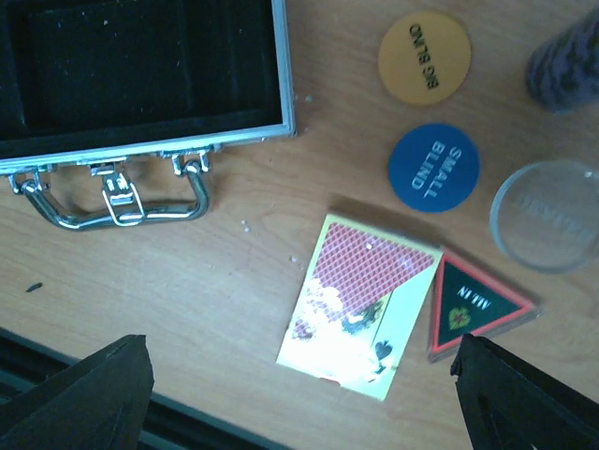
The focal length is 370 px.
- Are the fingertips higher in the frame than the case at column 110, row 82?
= no
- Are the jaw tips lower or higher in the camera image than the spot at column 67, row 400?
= higher
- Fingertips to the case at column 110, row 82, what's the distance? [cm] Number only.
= 18.6
